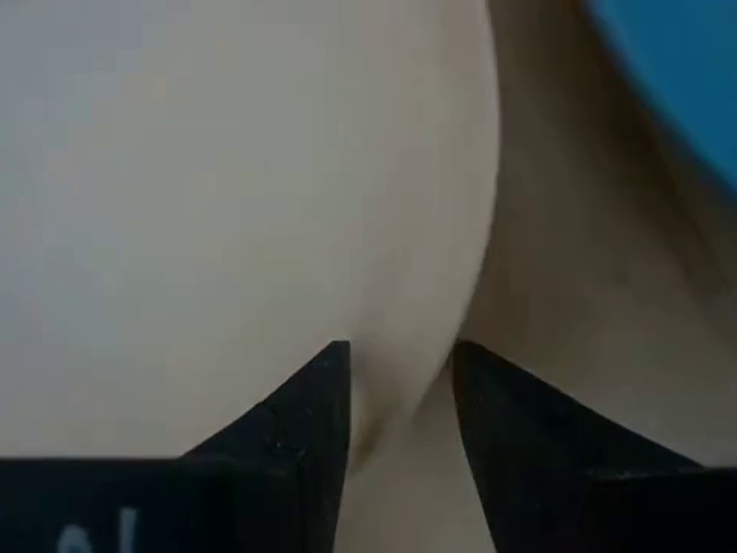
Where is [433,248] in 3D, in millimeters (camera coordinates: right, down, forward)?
(15, -6, 111)

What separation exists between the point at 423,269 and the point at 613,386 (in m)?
0.048

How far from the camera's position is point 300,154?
0.385 ft

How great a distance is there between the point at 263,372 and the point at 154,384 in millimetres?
29

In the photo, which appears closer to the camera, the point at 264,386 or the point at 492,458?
the point at 492,458

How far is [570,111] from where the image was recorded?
0.103 meters

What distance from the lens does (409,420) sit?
113 millimetres

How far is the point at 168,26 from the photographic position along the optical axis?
12.0 cm

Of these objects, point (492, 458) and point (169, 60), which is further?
point (169, 60)

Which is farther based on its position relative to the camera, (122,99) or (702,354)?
(122,99)

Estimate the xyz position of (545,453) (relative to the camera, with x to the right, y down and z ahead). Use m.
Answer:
(0.023, 0.023, 0.065)

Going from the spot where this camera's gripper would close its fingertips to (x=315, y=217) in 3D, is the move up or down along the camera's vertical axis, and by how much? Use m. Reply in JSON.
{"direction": "up", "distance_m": 0.034}

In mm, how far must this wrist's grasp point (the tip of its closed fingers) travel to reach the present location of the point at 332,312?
23

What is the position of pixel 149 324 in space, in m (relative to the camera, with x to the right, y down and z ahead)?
(-0.056, 0.012, 0.126)

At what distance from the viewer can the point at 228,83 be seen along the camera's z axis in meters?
0.119

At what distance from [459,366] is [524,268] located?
0.026m

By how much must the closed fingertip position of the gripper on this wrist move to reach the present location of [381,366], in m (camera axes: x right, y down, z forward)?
(-0.007, 0.001, 0.007)

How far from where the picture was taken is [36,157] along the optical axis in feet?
0.418

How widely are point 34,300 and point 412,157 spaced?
0.343 feet

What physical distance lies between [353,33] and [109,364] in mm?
101

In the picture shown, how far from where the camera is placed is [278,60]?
11.6 cm

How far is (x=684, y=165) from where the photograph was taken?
10.1 cm

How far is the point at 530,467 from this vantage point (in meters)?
0.070

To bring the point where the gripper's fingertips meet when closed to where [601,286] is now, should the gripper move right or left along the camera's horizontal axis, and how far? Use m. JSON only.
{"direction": "right", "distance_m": 0.040}

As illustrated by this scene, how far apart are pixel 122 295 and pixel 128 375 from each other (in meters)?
0.021
